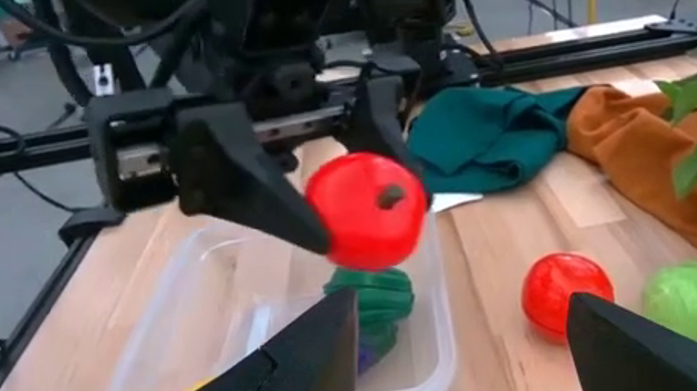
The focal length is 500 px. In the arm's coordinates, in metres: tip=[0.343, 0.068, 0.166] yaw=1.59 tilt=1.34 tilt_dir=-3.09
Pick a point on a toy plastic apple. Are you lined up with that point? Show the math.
Toy plastic apple: at (367, 210)
Where the gripper would land if it went straight down: below the image
Gap right in the image ~ -0.035 m
Gap up in the image ~ 0.102 m
Image right, in the arm's axes = (cos(yaw), sin(yaw)) = (cos(1.59), sin(1.59)) = (-0.019, 1.000)
Image up, in the arm's axes = (-sin(yaw), cos(yaw)) = (-1.000, -0.019)
Move = gap right * image right + gap up * image up = -0.035 * (-0.019, 1.000) + 0.102 * (-1.000, -0.019) = (-0.101, -0.037) m
Target = tip + move = (0.343, 0.068) + (-0.101, -0.037) = (0.242, 0.031) m
Length of the move = sqrt((-0.101)**2 + (-0.037)**2) = 0.108 m
Lined up (within 0.02 m)? 0.108 >= 0.02, so no
